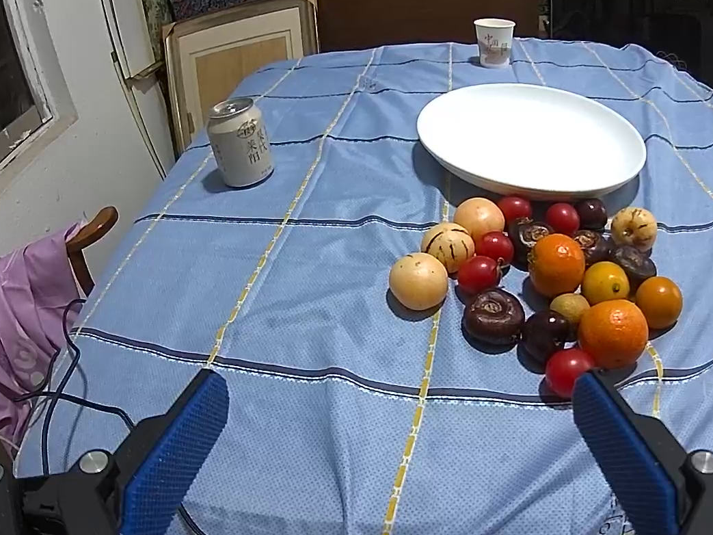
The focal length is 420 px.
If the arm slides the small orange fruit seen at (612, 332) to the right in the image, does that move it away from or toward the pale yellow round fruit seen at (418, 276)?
away from
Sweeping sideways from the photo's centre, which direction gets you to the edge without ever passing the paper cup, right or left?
left
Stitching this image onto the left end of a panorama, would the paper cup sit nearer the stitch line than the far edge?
yes
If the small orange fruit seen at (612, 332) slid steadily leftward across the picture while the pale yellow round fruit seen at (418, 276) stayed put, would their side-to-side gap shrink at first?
yes
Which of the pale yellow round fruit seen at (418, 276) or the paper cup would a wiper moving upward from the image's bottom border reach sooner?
the pale yellow round fruit
